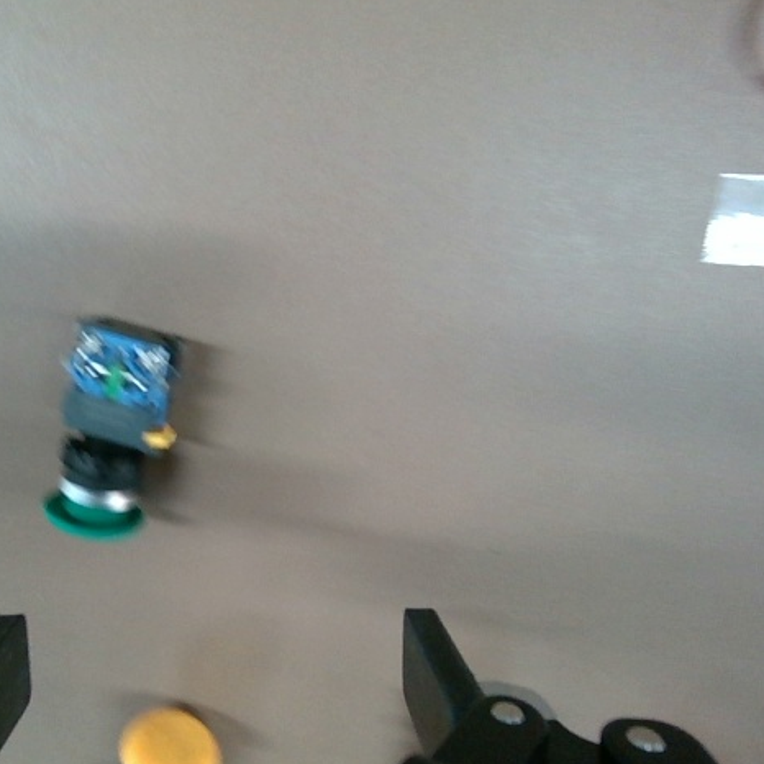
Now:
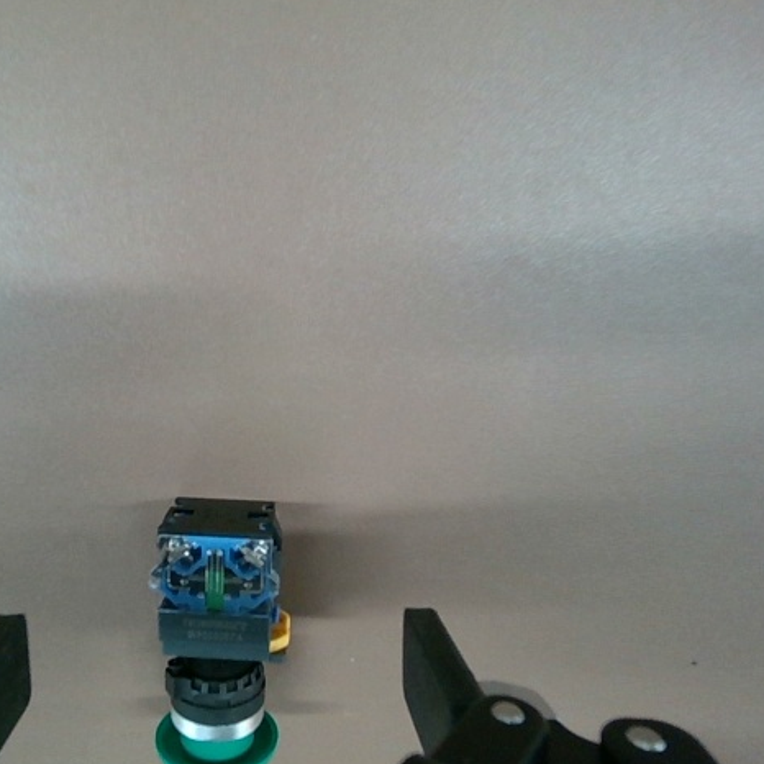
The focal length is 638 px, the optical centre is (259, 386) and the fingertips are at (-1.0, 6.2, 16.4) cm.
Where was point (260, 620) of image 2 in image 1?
[147, 417]
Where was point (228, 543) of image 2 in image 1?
[130, 345]
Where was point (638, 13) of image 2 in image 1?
out of view
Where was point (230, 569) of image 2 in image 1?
[129, 368]
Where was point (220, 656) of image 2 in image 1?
[109, 439]
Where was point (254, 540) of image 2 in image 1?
[152, 347]
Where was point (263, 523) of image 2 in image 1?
[166, 343]
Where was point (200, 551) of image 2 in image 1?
[108, 348]
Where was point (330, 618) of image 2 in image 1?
[210, 448]
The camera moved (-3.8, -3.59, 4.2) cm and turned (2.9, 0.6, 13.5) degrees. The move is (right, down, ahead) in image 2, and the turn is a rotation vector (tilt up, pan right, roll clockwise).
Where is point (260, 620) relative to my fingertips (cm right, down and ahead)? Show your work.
Match in image 1: (147, 417)
Lens distortion: small
Without the rotation = (147, 417) rotated by (-2.9, -0.6, -13.5) degrees = (154, 476)
Parallax in y = 476 - 620 = -144 px
Pixels from centre = 476 - 386 = 90 px
Depth = (focal length × move down - pixels from centre × move ahead) / parallax = (638 × (-3.59) - 90 × 4.2) / (-144) = (-2290.42 - 378) / (-144) = -2668.42 / (-144) = 18.5 cm
Right of the camera = (x - centre x) × depth / focal length = (260 - 259) × 18.5 / 638 = 0.0 cm
Down from the camera = (y - centre y) × depth / focal length = (620 - 386) × 18.5 / 638 = 6.8 cm
From the fingertips = (right, down, depth) - fingertips = (0.0, 6.8, 18.5) - (-1.0, 6.2, 16.4) = (1.0, 0.6, 2.1) cm
Between the fingers? no
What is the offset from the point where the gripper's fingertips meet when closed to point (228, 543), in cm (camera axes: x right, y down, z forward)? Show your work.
Match in image 1: (130, 345)
Lens distortion: small
Without the rotation = (130, 345) rotated by (-2.9, -0.6, -13.5) degrees = (121, 409)
Parallax in y = 409 - 543 = -134 px
Pixels from centre = 409 - 386 = 23 px
Depth = (focal length × move down - pixels from centre × move ahead) / parallax = (638 × (-3.59) - 23 × 4.2) / (-134) = (-2290.42 - 96.6) / (-134) = -2387.02 / (-134) = 17.8 cm
Right of the camera = (x - centre x) × depth / focal length = (228 - 259) × 17.8 / 638 = -0.9 cm
Down from the camera = (y - centre y) × depth / focal length = (543 - 386) × 17.8 / 638 = 4.4 cm
From the fingertips = (right, down, depth) - fingertips = (-0.9, 4.4, 17.8) - (-1.0, 6.2, 16.4) = (0.1, -1.8, 1.4) cm
Between the fingers? no
